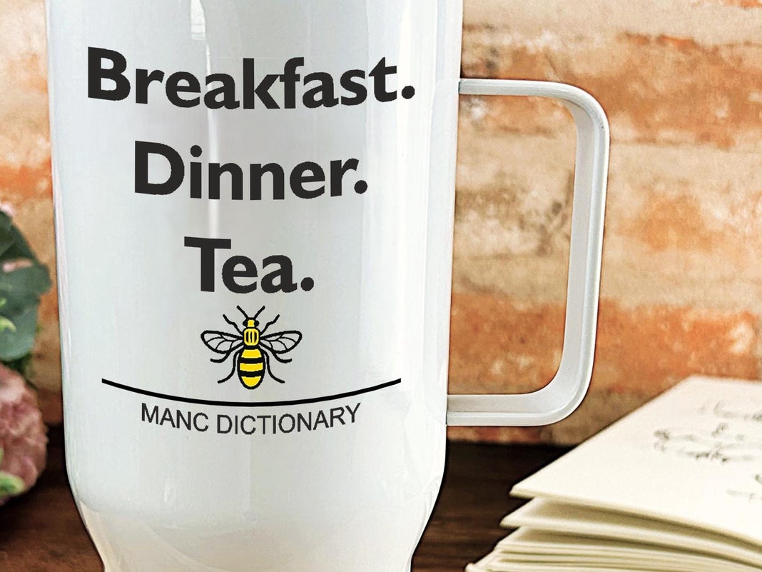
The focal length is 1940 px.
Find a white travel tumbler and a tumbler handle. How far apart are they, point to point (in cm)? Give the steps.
White travel tumbler: pixel (267, 370), depth ≈ 40.4 cm
Tumbler handle: pixel (579, 270), depth ≈ 45.6 cm
Gap in the image plane ≈ 7.7 cm
Depth gap = 45.6 - 40.4 = 5.2 cm
Straight-line distance = sqrt(gap in the image plane^2 + depth gap^2) = sqrt(7.7^2 + 5.2^2) = 9.3 cm
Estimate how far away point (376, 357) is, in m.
0.414
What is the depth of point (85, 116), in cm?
40.7
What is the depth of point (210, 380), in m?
0.405
